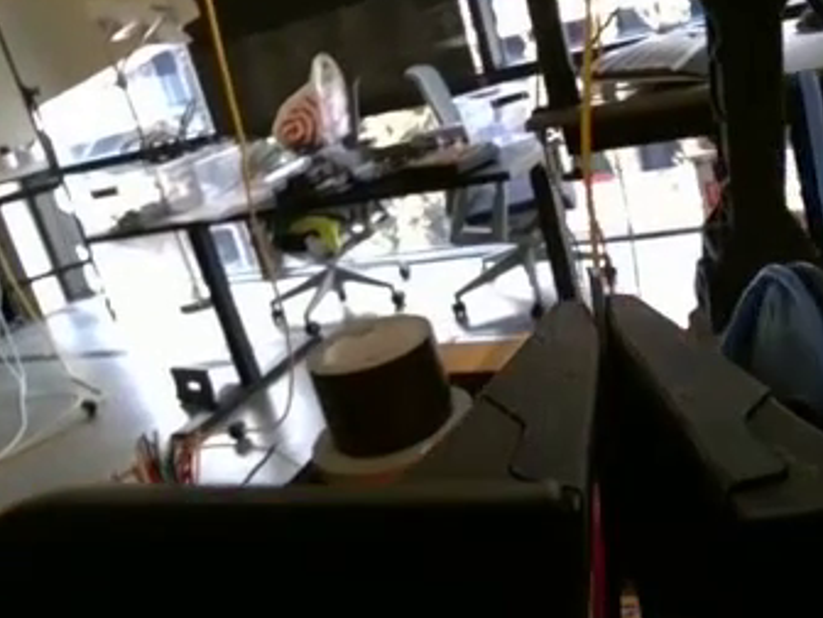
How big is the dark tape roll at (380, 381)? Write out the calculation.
Actual span: about 11.3 cm
Edges: (361, 323), (401, 450)
Apparent span = sqrt((401 - 361)^2 + (450 - 323)^2) = 133 px
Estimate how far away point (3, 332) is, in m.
4.082
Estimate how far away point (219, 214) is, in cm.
253.1
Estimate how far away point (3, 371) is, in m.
3.886
